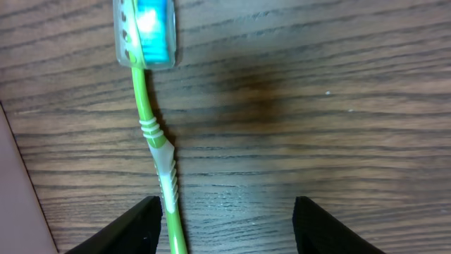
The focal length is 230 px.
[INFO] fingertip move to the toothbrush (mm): 32 left, 73 up, 31 forward
